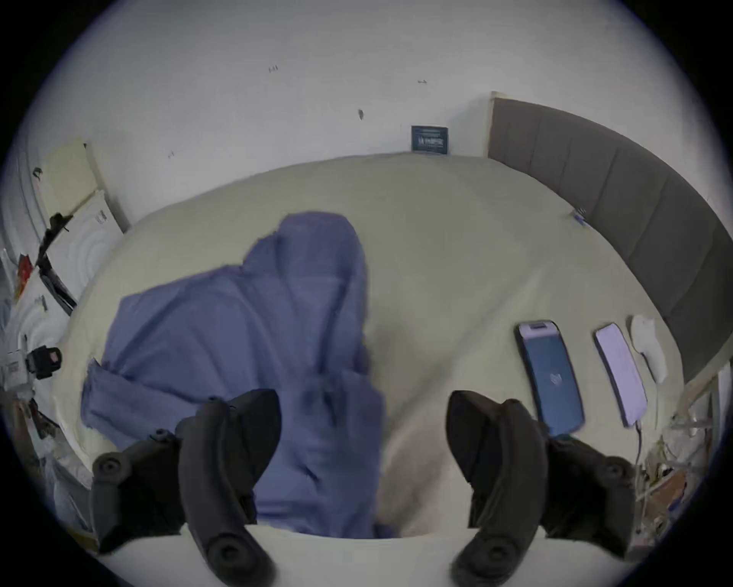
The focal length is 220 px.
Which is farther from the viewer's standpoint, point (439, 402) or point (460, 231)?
point (460, 231)

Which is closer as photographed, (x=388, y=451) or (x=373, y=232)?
(x=388, y=451)

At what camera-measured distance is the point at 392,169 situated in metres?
0.62

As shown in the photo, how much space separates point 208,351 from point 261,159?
96.3cm

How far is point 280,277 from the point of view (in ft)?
0.85

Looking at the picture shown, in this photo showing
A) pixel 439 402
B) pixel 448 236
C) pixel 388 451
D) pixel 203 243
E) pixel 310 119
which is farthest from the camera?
pixel 310 119

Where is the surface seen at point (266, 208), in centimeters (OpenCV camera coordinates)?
(-26.5, -22.5, 50.7)

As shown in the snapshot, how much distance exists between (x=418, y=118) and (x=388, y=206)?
2.282ft

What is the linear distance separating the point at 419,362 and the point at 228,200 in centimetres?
78.1

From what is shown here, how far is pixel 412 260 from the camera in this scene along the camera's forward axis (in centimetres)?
32.7

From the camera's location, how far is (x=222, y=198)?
650 mm

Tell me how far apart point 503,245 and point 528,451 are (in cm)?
37.4

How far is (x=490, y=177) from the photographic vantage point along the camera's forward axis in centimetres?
54.8

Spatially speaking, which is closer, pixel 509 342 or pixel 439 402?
pixel 439 402

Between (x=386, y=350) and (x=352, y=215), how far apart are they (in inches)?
11.85

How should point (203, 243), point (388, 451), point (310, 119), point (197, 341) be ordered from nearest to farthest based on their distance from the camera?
1. point (388, 451)
2. point (197, 341)
3. point (203, 243)
4. point (310, 119)

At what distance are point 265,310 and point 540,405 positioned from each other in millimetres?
334

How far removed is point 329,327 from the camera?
0.23 m

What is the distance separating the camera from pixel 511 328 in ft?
0.78

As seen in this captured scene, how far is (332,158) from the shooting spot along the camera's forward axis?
860mm

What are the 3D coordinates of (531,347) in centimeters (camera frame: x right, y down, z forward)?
(20.2, 6.6, 21.1)

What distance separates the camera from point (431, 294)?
11.11 inches

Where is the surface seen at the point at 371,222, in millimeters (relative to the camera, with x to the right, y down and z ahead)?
(9, -138, 405)
